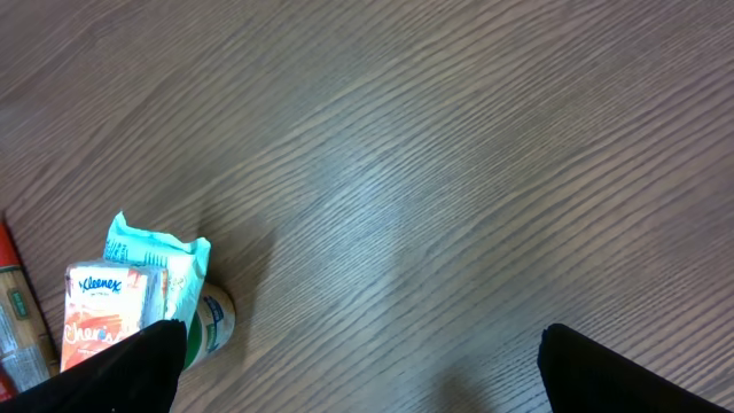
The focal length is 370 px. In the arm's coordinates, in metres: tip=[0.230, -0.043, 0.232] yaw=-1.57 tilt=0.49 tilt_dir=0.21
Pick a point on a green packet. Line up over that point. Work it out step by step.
Green packet: pixel (141, 247)
Spot straight below the gripper: (394, 257)
Error right in the picture ≈ -0.168 m
Error up in the picture ≈ 0.014 m
Picture right, in the arm's axes = (cos(yaw), sin(yaw)) = (cos(-1.57), sin(-1.57)) = (0.001, -1.000)
Picture up, in the arm's axes = (-sin(yaw), cos(yaw)) = (1.000, 0.001)
Move = error right × picture right + error up × picture up = -0.168 × (0.001, -1.000) + 0.014 × (1.000, 0.001) = (0.014, 0.168) m
New position = tip + move = (0.230, -0.043) + (0.014, 0.168) = (0.244, 0.125) m
Distance to move = √(0.014² + 0.168²) = 0.169 m
Lined up already (within 0.02 m)? 0.169 ≥ 0.02, so no
